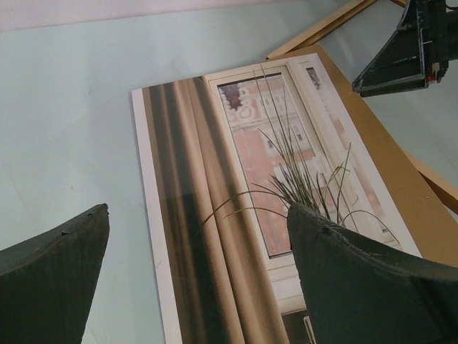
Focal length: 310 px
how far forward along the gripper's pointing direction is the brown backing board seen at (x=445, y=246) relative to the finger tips About 8.3 centimeters.
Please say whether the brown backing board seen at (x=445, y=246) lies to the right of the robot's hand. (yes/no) Yes.
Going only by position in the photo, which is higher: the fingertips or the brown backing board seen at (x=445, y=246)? The fingertips.
